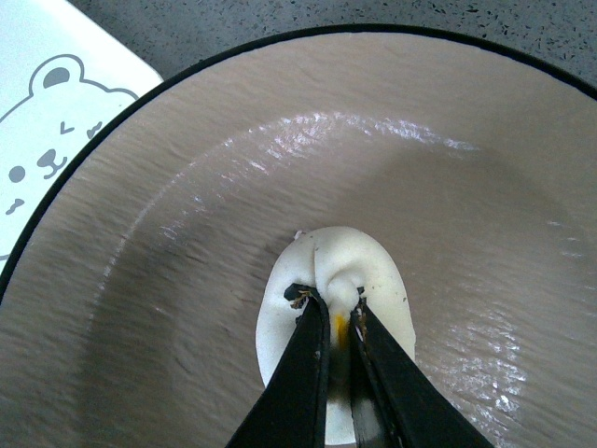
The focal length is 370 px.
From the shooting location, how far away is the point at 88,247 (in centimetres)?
12.6

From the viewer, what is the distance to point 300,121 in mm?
134

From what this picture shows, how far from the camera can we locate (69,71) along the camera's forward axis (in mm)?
209

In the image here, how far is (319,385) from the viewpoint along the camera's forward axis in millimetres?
67

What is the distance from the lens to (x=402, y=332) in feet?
0.337

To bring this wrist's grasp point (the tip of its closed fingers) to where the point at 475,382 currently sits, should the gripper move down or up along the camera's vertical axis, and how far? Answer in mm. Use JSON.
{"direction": "down", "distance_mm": 24}

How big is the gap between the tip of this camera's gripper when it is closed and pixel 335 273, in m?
0.011

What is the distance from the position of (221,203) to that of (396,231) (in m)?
0.063

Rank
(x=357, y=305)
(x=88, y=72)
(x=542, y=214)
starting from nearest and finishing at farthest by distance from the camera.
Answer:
(x=357, y=305), (x=542, y=214), (x=88, y=72)

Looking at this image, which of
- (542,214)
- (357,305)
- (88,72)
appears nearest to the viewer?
(357,305)

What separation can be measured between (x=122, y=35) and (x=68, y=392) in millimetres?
193

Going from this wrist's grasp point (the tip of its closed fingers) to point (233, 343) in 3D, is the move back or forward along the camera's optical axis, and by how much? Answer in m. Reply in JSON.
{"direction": "forward", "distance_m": 0.023}

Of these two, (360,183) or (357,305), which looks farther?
(360,183)

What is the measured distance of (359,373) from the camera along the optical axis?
8.0 cm

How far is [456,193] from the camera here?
4.92 inches

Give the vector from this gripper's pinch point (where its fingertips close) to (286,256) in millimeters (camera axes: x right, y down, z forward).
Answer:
(-12, -14, 9)

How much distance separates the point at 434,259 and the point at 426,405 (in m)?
0.067

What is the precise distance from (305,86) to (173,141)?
0.050 m

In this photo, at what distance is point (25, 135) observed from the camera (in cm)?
19.9

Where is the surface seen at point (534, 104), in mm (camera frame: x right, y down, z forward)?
(71, -38, 111)

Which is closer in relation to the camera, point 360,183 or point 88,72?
point 360,183

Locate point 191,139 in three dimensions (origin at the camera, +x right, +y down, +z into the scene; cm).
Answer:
(-3.8, -3.2, 13.3)

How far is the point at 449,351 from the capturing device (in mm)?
114

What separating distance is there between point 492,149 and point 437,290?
0.161 feet

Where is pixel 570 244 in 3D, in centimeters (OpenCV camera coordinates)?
(8.2, 0.4, 11.1)

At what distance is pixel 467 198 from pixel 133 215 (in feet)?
0.377
